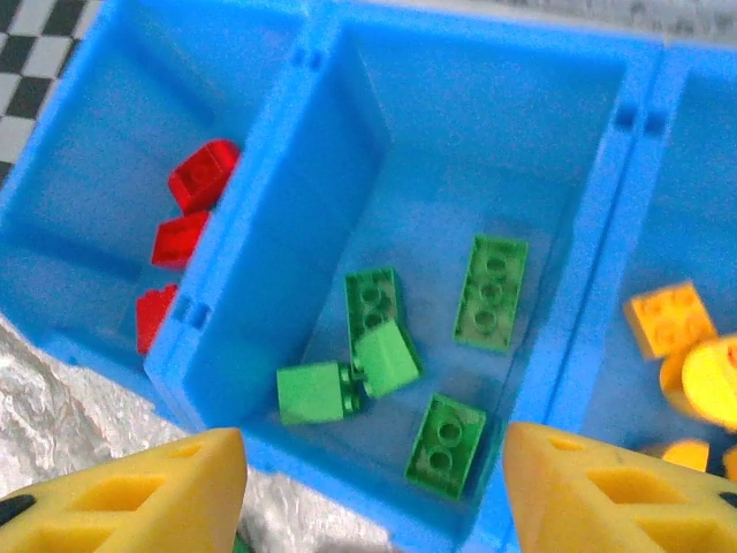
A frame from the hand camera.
<question>Is it wrong to say that the green lego at (449, 437) sits left of the small red lego at (198, 181) from the camera's point of view? Return JSON.</question>
<answer>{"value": "yes"}</answer>
<question>On which side of the green lego at (449, 437), right or left as the camera sees it, should a brace go so it doesn't tip when the gripper pushes it sideways? Return JSON.</question>
<answer>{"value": "right"}</answer>
<question>If things can only be pushed leftward in the camera's view, which of the green brick at (487, 310) or the small red lego at (198, 181) should be pushed to widen the gap between them? Return JSON.</question>
<answer>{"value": "the small red lego"}</answer>
<question>If this image were spun half a turn, would the gripper appear left of the green brick at (487, 310)? Return JSON.</question>
<answer>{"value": "no"}</answer>
